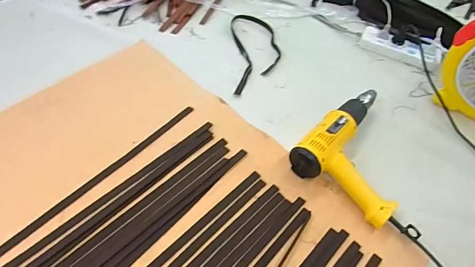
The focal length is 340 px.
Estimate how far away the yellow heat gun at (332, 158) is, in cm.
68.3
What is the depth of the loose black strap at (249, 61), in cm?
89.1
